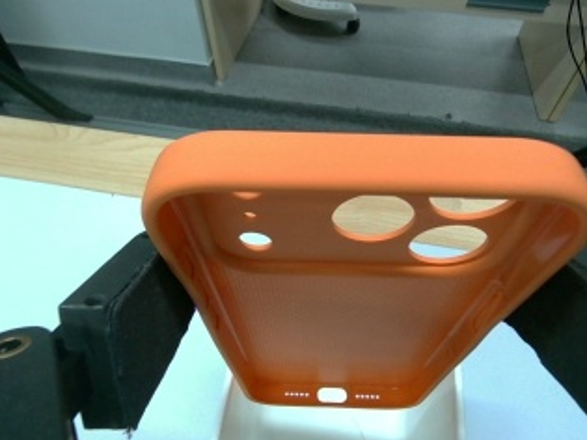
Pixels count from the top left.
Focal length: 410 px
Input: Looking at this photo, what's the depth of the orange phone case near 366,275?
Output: 87mm
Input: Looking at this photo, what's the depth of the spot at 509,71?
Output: 1536mm
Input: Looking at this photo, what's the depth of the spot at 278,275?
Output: 89mm
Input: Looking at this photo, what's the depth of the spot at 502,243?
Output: 75mm
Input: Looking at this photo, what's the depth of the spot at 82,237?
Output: 333mm
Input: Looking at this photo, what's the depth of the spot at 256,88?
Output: 1517mm
